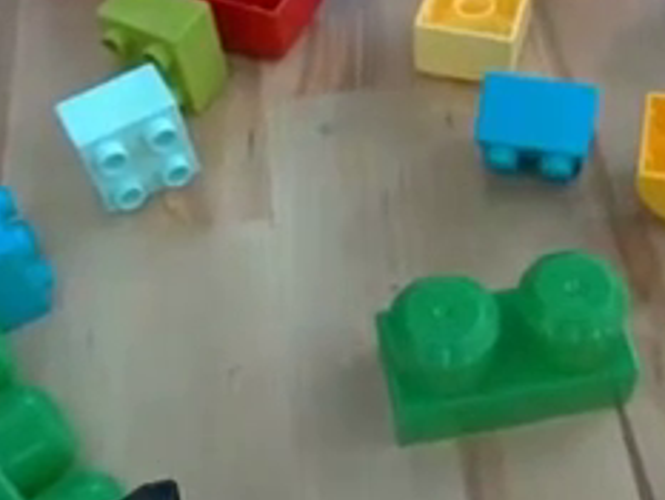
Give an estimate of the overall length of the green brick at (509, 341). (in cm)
Approx. 6.0 cm.
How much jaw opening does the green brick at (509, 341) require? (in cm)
Approx. 3.6 cm.
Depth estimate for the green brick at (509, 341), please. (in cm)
Approx. 23.1 cm.
